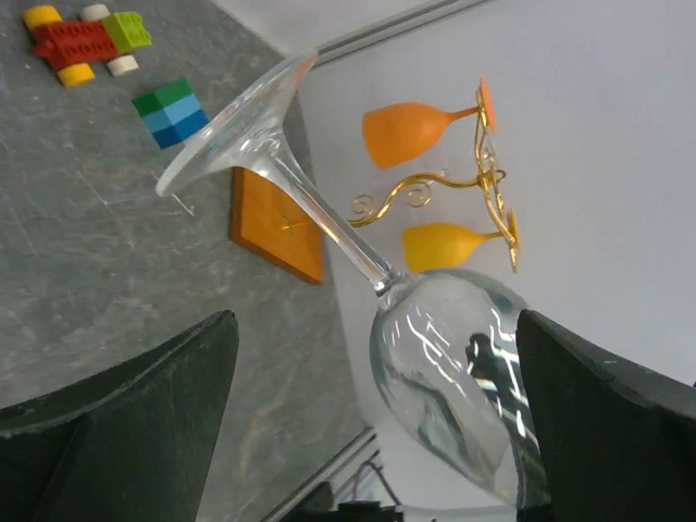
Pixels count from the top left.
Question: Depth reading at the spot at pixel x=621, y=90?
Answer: around 0.726 metres

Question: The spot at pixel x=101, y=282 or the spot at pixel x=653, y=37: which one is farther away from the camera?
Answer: the spot at pixel x=653, y=37

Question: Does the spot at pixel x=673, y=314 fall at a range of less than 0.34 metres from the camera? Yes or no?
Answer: no

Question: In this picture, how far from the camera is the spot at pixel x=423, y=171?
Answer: around 0.860 metres

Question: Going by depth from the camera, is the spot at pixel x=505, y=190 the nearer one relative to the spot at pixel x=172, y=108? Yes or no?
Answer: no

